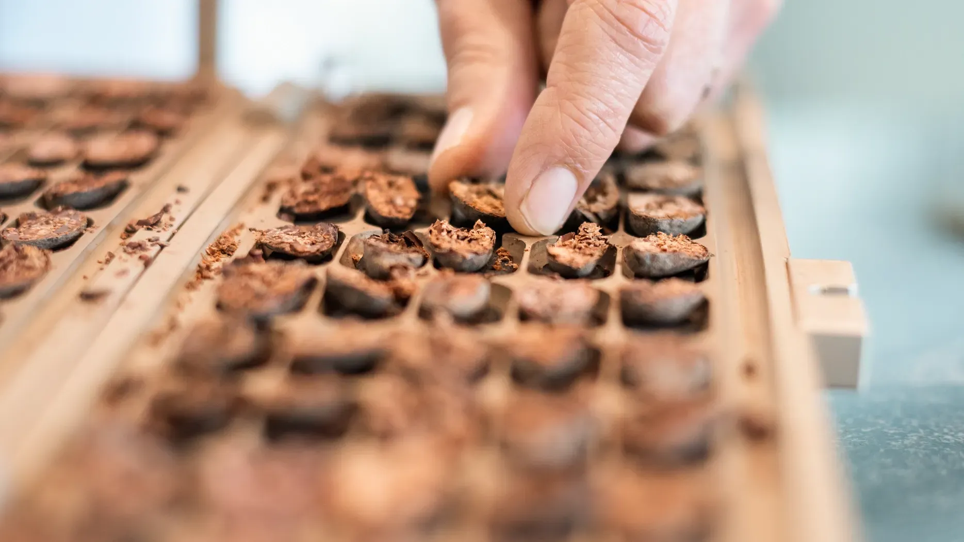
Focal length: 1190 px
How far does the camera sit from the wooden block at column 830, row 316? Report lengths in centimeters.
25.1 cm from the camera.
